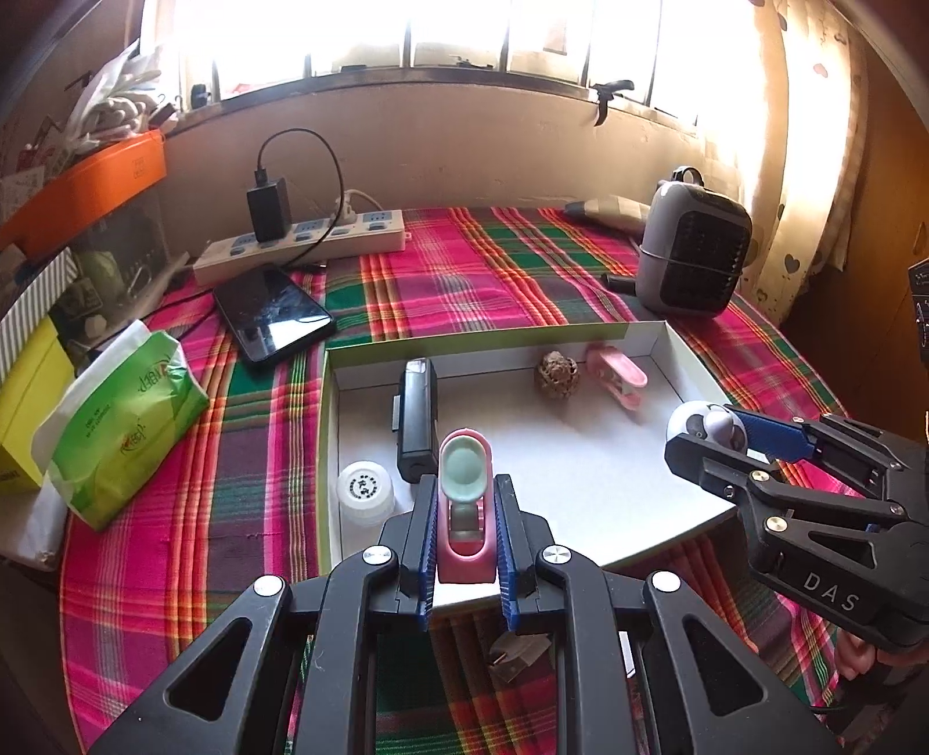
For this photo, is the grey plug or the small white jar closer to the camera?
Between the small white jar and the grey plug, the nearer to the camera turns out to be the grey plug.

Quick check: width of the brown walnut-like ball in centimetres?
To grasp the brown walnut-like ball, the gripper must open about 2.7 cm.

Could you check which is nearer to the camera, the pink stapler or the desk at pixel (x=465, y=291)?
Of the pink stapler and the desk, the camera is closer to the pink stapler.

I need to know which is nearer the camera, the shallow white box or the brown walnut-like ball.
When the shallow white box and the brown walnut-like ball are compared by distance to the camera, the closer is the brown walnut-like ball.

